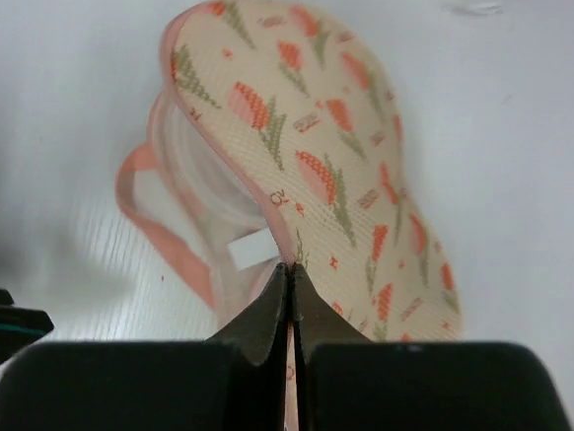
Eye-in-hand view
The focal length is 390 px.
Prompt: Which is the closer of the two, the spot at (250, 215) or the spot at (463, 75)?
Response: the spot at (250, 215)

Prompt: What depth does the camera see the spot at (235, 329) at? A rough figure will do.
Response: approximately 9cm

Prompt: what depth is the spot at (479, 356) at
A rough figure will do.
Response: approximately 3cm

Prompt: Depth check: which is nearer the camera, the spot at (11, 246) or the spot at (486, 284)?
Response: the spot at (11, 246)

